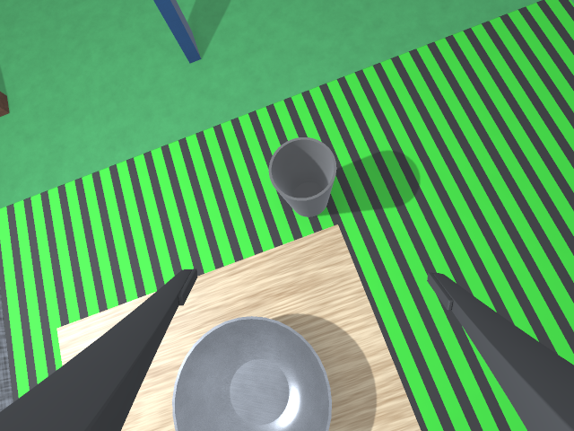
* **camera-to-point at (x=195, y=168) distance:** 55.2 centimetres
* **spatial distance the cup seen at (x=303, y=174) to the bowl seen at (x=252, y=381):** 27.1 centimetres
* **the bowl seen at (x=252, y=381) range from camera:** 46.0 centimetres
* **nearest to cam (the point at (x=91, y=339)|the point at (x=404, y=44)):** The point at (x=91, y=339)
* **the point at (x=1, y=316) depth:** 74.5 centimetres
* **the point at (x=414, y=353) → the point at (x=404, y=44) length:** 141.9 centimetres
* **the cup seen at (x=303, y=174) camera distance:** 49.7 centimetres
